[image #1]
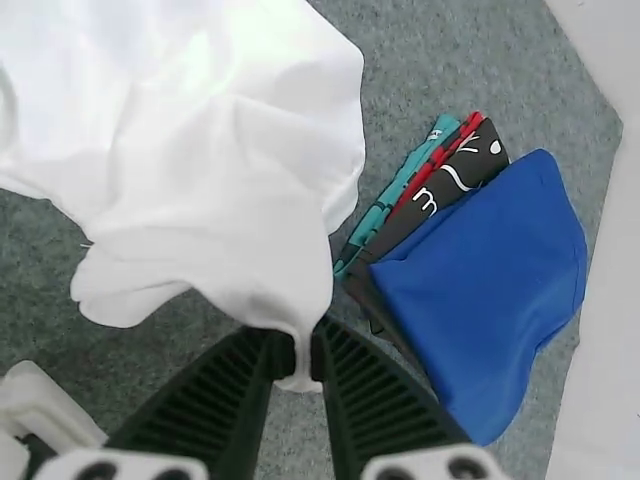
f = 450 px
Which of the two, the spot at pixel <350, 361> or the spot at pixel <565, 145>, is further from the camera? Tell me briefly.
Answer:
It's the spot at pixel <565, 145>.
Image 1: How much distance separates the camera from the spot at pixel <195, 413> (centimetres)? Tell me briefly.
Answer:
It's roughly 8.8 centimetres from the lens.
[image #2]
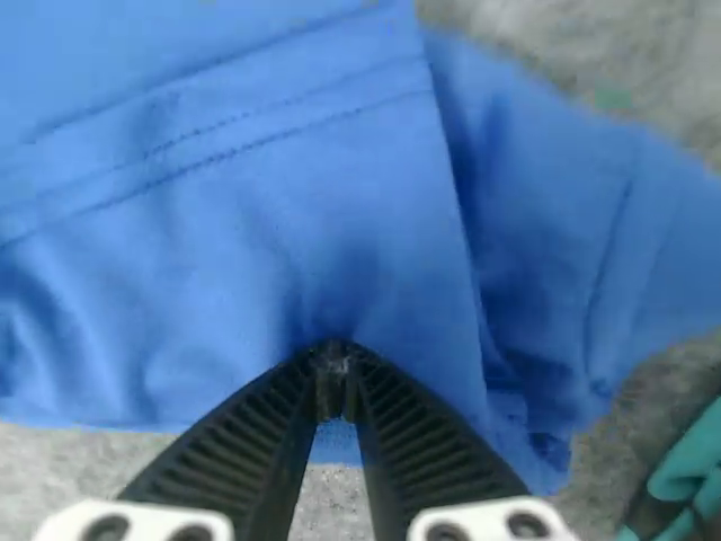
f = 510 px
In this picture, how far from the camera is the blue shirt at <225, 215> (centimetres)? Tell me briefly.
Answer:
I'd estimate 11.3 centimetres.
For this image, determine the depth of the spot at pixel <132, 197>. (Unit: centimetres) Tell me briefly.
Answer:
About 11.3 centimetres from the camera.
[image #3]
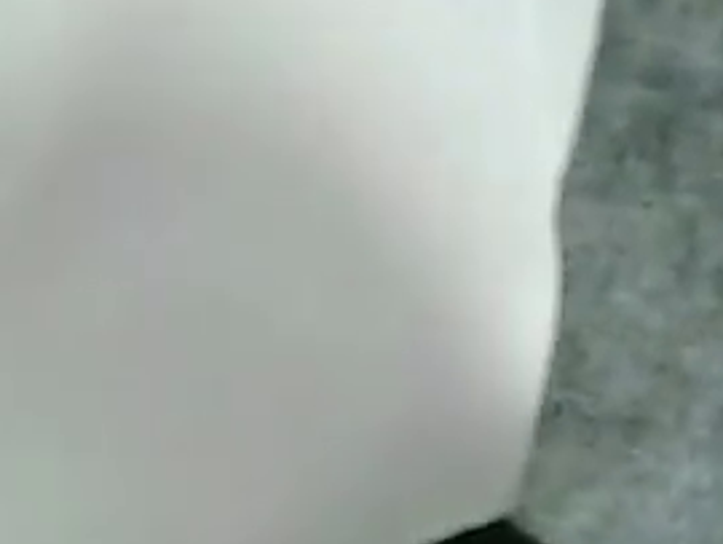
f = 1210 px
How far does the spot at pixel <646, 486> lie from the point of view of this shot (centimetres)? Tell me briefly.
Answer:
12.5 centimetres.
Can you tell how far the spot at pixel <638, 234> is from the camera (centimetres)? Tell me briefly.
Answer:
About 11.2 centimetres from the camera.
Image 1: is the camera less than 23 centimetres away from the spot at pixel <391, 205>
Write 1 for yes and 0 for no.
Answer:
0
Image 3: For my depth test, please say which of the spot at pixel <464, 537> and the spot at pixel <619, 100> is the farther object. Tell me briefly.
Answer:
The spot at pixel <464, 537>, it's more distant.
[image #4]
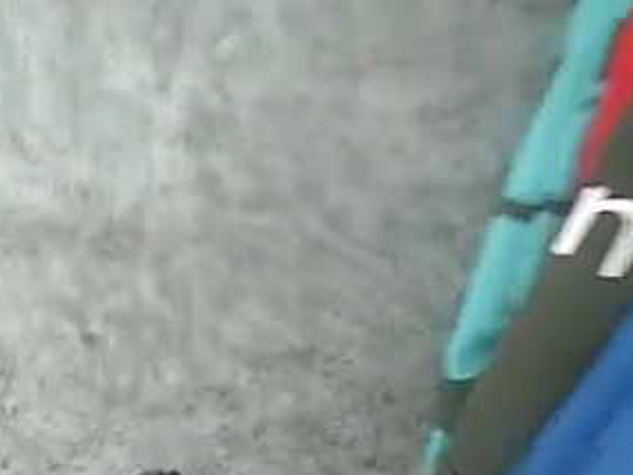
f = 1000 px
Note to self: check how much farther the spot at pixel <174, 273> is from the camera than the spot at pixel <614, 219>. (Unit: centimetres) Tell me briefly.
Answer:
Looks like 4.5 centimetres.
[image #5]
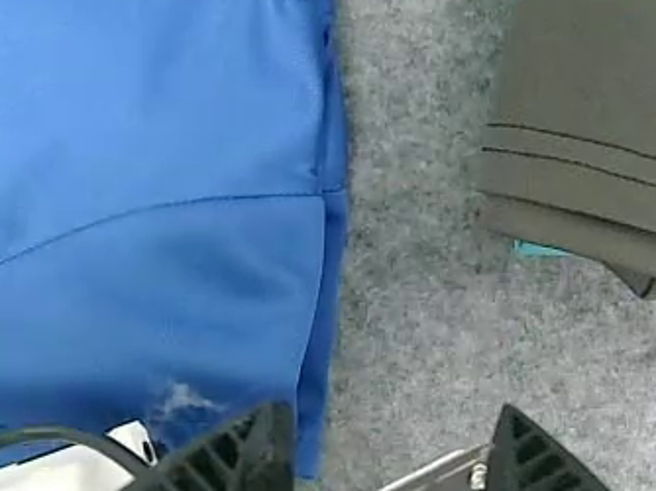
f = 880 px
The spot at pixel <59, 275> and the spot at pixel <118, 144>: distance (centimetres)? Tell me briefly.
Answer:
Around 4.0 centimetres, point to point.
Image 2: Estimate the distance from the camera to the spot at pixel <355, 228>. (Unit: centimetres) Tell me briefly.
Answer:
Approximately 11.1 centimetres.
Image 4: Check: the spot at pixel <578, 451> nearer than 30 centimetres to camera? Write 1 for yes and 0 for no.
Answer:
1
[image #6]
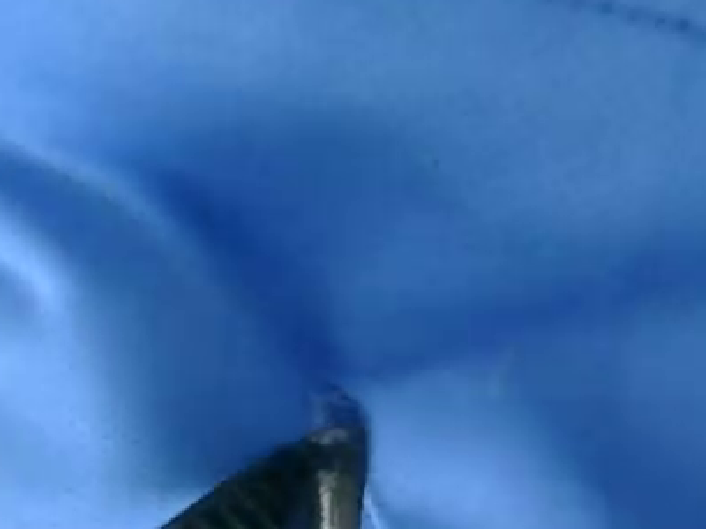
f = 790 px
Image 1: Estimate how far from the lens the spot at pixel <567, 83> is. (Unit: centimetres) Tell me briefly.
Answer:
Roughly 51.1 centimetres.
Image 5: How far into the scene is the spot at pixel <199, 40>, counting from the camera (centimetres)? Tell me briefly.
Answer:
Estimated at 24.7 centimetres.
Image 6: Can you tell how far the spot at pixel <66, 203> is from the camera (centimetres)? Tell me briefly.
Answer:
11.1 centimetres or so.
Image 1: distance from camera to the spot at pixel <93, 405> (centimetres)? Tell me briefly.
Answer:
21.9 centimetres, roughly.
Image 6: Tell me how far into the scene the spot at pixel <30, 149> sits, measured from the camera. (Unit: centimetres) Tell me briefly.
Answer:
I'd say 11.1 centimetres.
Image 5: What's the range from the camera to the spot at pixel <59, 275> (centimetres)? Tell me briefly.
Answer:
Somewhere near 25.1 centimetres.
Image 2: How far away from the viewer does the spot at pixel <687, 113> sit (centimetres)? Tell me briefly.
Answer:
I'd estimate 12.4 centimetres.
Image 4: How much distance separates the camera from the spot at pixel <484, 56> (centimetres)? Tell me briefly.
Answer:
Around 20.4 centimetres.
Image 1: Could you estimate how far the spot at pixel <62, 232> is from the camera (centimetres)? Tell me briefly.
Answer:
The camera is 21.4 centimetres from the spot at pixel <62, 232>.
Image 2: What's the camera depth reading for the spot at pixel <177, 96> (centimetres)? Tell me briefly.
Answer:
Its depth is about 10.8 centimetres.
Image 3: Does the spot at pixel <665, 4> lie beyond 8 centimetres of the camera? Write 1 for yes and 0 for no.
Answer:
1
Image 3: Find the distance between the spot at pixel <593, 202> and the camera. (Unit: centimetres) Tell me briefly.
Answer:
Roughly 10.9 centimetres from the viewpoint.
